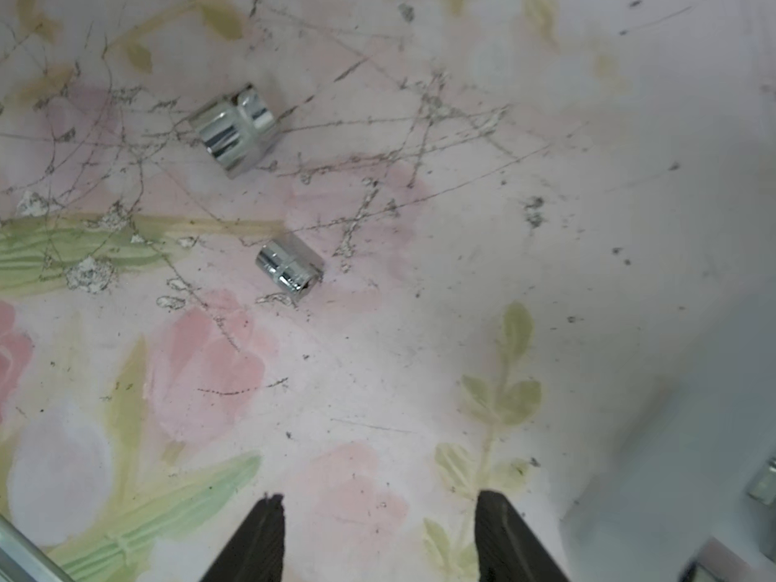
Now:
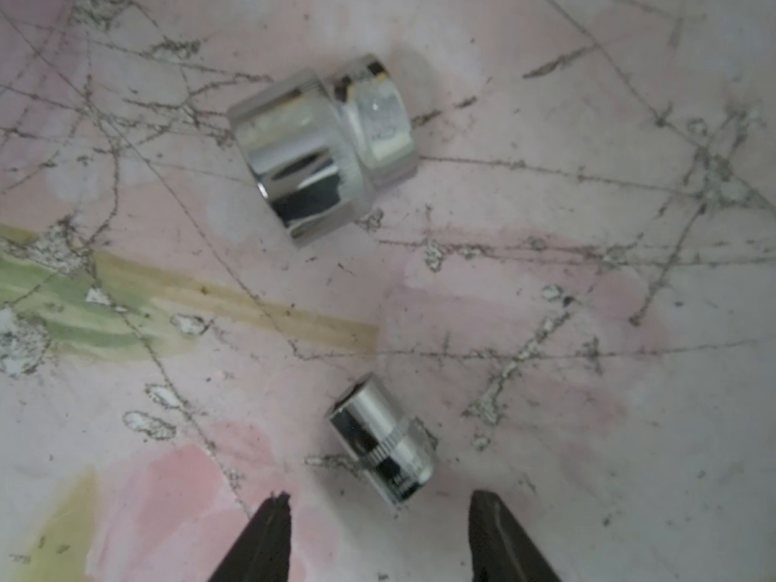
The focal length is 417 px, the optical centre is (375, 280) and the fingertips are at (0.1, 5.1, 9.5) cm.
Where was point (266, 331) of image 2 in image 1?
[226, 236]
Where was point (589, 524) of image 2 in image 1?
[409, 298]
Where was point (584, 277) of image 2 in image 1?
[380, 170]
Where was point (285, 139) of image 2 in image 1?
[211, 125]
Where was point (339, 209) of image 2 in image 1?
[247, 159]
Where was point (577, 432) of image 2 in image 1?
[393, 250]
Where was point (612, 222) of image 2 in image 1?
[389, 139]
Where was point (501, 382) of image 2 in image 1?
[350, 233]
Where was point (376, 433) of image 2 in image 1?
[276, 261]
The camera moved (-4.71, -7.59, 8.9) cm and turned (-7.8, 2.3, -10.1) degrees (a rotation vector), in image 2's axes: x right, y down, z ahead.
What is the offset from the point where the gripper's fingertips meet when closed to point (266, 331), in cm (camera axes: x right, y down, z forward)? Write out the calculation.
In image 1: (226, 236)
Lens distortion: small
Without the rotation = (226, 236) rotated by (7.8, -2.3, 10.1) degrees = (218, 148)
Disparity in y = 148 - 331 = -183 px
Pixels from centre = 148 - 280 = -132 px
Depth = (focal length × move down - pixels from centre × move ahead) / disparity = (417 × (-7.59) - (-132) × 8.9) / (-183) = (-3165.03 - (-1174.8)) / (-183) = -1990.23 / (-183) = 10.9 cm
Right of the camera = (x - centre x) × depth / focal length = (266 - 375) × 10.9 / 417 = -2.8 cm
Down from the camera = (y - centre y) × depth / focal length = (331 - 280) × 10.9 / 417 = 1.3 cm
From the fingertips = (right, down, depth) - fingertips = (-2.8, 1.3, 10.9) - (0.1, 5.1, 9.5) = (-2.9, -3.8, 1.4) cm
Between the fingers? no
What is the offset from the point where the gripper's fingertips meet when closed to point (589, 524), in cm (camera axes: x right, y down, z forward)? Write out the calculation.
In image 1: (409, 298)
Lens distortion: small
Without the rotation = (409, 298) rotated by (7.8, -2.3, 10.1) degrees = (394, 246)
Disparity in y = 246 - 524 = -278 px
Pixels from centre = 246 - 280 = -34 px
Depth = (focal length × move down - pixels from centre × move ahead) / disparity = (417 × (-7.59) - (-34) × 8.9) / (-278) = (-3165.03 - (-302.6)) / (-278) = -2862.43 / (-278) = 10.3 cm
Right of the camera ≈ 5.3 cm
Down from the camera ≈ 5.6 cm
From the fingertips = (right, down, depth) - fingertips = (5.3, 5.6, 10.3) - (0.1, 5.1, 9.5) = (5.2, 0.5, 0.8) cm
Between the fingers? no
